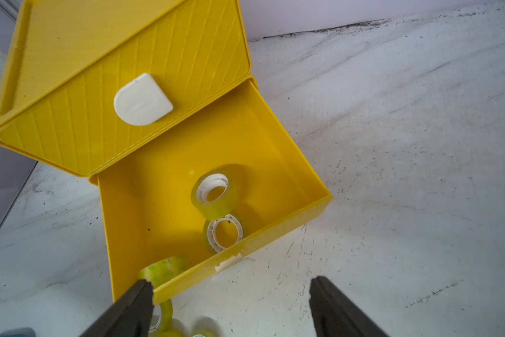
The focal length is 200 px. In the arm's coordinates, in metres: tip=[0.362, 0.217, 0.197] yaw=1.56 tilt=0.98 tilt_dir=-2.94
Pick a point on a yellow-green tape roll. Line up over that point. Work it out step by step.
Yellow-green tape roll: pixel (215, 208)
Spot straight below the gripper: (273, 287)
Offset right in the picture ≈ -0.037 m
Offset up in the picture ≈ 0.063 m
Picture right, in the arm's axes = (cos(yaw), sin(yaw)) = (cos(1.56), sin(1.56)) = (0.011, 1.000)
Picture up, in the arm's axes = (-sin(yaw), cos(yaw)) = (-1.000, 0.011)
Move = offset right · picture right + offset up · picture up = -0.037 · (0.011, 1.000) + 0.063 · (-1.000, 0.011) = (-0.063, -0.036) m
Goal = tip + move = (0.362, 0.217) + (-0.063, -0.036) = (0.299, 0.181) m
Distance to move = √((-0.063)² + (-0.036)²) = 0.073 m
Lined up before the move (within 0.02 m)? 0.073 ≥ 0.02, so no
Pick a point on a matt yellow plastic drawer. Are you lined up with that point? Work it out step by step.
Matt yellow plastic drawer: pixel (84, 46)
Spot straight below the gripper: (273, 287)
Offset right in the picture ≈ -0.096 m
Offset up in the picture ≈ 0.144 m
Picture right, in the arm's axes = (cos(yaw), sin(yaw)) = (cos(1.56), sin(1.56)) = (0.011, 1.000)
Picture up, in the arm's axes = (-sin(yaw), cos(yaw)) = (-1.000, 0.011)
Move = offset right · picture right + offset up · picture up = -0.096 · (0.011, 1.000) + 0.144 · (-1.000, 0.011) = (-0.145, -0.094) m
Goal = tip + move = (0.362, 0.217) + (-0.145, -0.094) = (0.217, 0.123) m
Distance to move = √((-0.145)² + (-0.094)²) = 0.173 m
Lined up (within 0.02 m)? 0.173 ≥ 0.02, so no
